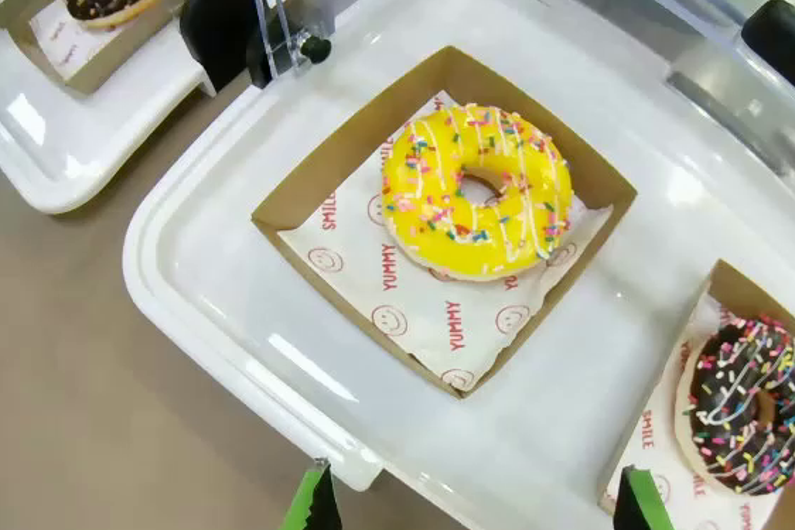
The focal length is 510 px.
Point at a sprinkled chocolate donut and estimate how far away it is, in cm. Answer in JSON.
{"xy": [750, 402], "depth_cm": 22.5}
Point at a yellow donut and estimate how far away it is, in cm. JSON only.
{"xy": [470, 240], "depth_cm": 22.7}
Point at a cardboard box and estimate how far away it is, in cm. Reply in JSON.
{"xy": [451, 71], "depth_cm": 25.1}
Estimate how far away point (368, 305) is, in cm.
24.2
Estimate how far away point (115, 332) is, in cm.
23.9
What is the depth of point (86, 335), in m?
0.237
